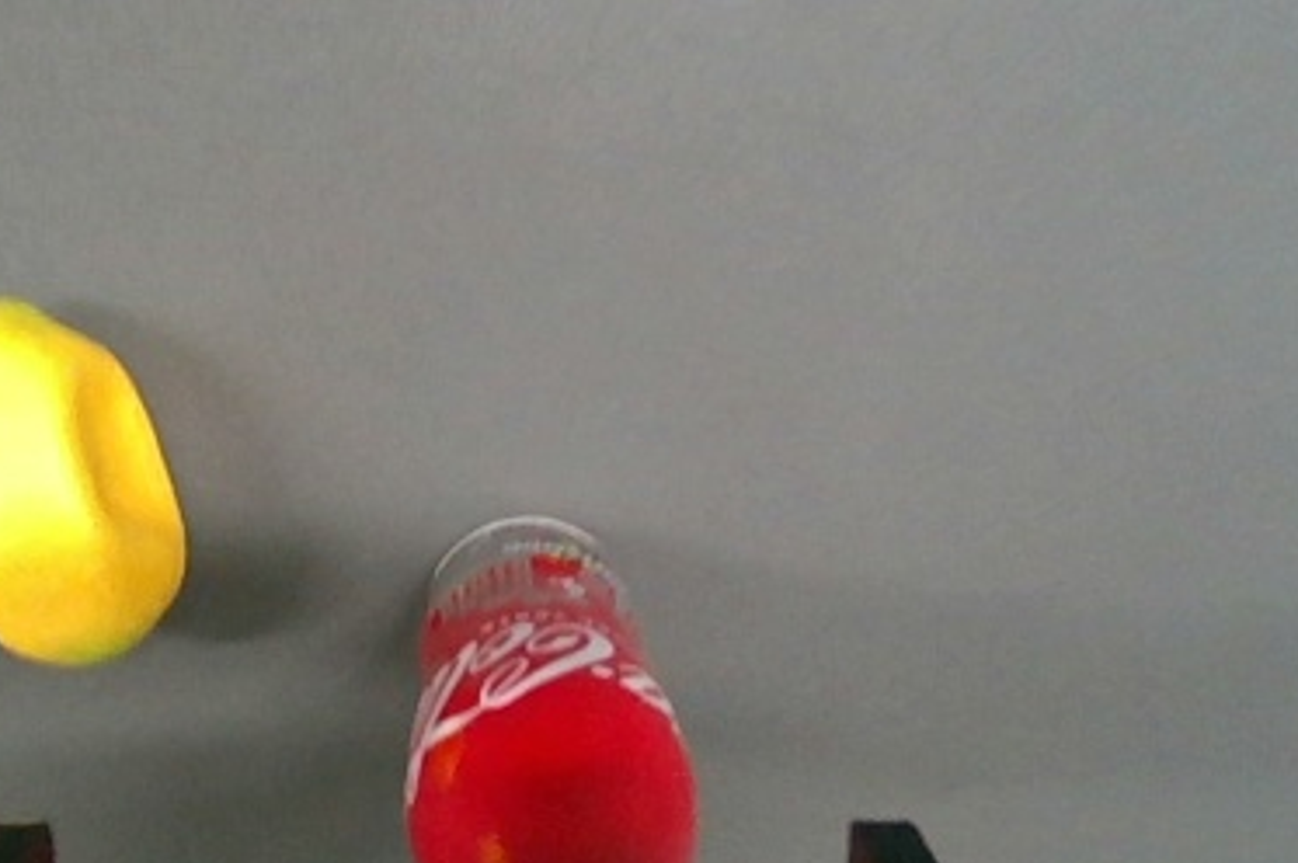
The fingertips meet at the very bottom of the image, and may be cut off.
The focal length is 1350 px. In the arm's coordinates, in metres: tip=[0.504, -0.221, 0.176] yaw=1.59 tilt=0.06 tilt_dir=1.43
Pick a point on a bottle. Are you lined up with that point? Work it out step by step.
Bottle: pixel (551, 805)
Where the gripper would land: (441, 508)
Gap right in the picture ≈ 0.017 m
Gap up in the picture ≈ -0.015 m
Picture right, in the arm's axes = (cos(yaw), sin(yaw)) = (cos(1.59), sin(1.59)) = (-0.019, 1.000)
Picture up, in the arm's axes = (-sin(yaw), cos(yaw)) = (-1.000, -0.019)
Move = gap right × picture right + gap up × picture up = 0.017 × (-0.019, 1.000) + (-0.015) × (-1.000, -0.019) = (0.015, 0.017) m
New position = tip + move = (0.504, -0.221) + (0.015, 0.017) = (0.519, -0.204) m
Distance to move = √(0.015² + 0.017²) = 0.023 m
Lined up (within 0.02 m)? 0.023 ≥ 0.02, so no
